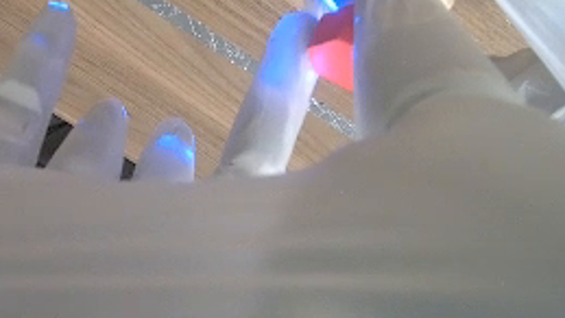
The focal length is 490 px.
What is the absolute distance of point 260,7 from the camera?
1.216ft

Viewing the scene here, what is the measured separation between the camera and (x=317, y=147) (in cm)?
48.2

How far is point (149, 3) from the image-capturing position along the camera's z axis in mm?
387

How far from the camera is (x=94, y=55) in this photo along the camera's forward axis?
0.456 metres

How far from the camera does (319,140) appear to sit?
0.474 m

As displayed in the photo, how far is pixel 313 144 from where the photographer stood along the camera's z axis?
1.582 feet

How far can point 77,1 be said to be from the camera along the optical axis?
402 mm

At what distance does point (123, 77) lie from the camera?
1.544 feet

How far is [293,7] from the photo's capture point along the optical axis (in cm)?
36.5
